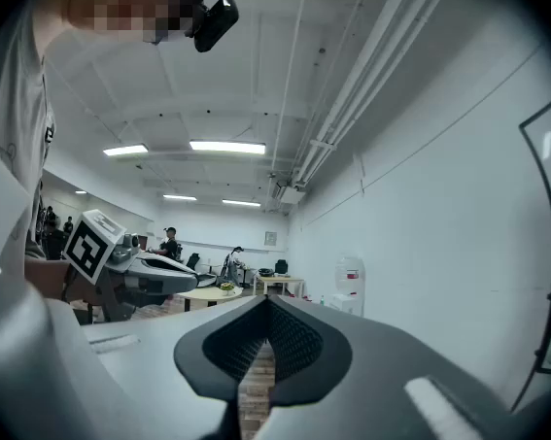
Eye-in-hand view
the depth at pixel 338,99 (metres)? Just the number. -> 1.12
the depth at pixel 263,219 (metres)? Just the number. -> 5.56
the depth at pixel 261,135 (metres)? Just the number. -> 2.65
